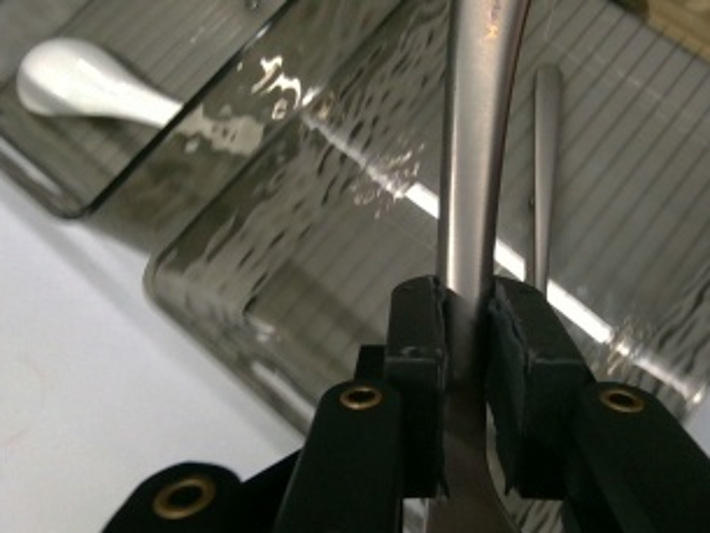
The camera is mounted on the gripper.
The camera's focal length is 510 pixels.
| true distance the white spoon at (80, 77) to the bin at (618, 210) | 26.1 cm |
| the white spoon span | 6.1 cm |
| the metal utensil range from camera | 8.9 cm |
